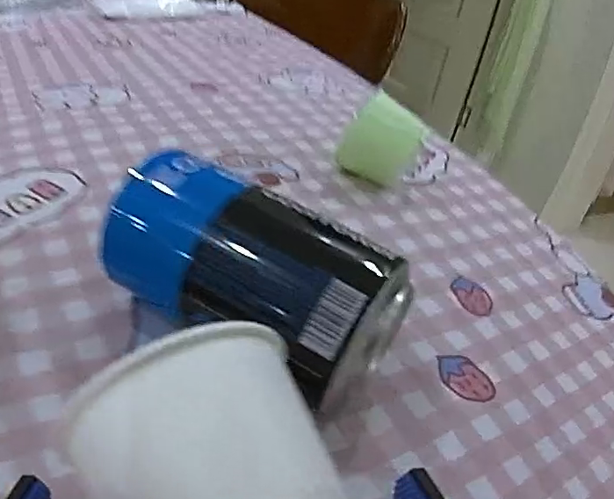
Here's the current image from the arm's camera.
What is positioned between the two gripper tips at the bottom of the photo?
A white cup
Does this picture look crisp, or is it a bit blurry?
A bit blurry
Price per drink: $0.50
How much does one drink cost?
One drink costs $0.50.
What's the depth of the blue-lidded black can near (260,270) in this frame?
183 mm.
Taking the point at (508,425) as the closer one, how much farther is the green cup near (381,137)?
117 mm.
What is the distance between the camera and the pink checked tablecloth near (522,437)?
227 mm.
Work out how far the green cup near (381,137) is from the blue-lidded black can near (260,270).
194 mm.
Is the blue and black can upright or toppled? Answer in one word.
Toppled
